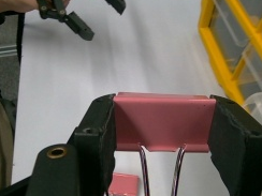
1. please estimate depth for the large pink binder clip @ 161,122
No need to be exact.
8 centimeters
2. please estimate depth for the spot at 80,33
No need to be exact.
31 centimeters
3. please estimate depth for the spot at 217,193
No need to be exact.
29 centimeters
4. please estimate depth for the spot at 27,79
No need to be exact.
40 centimeters
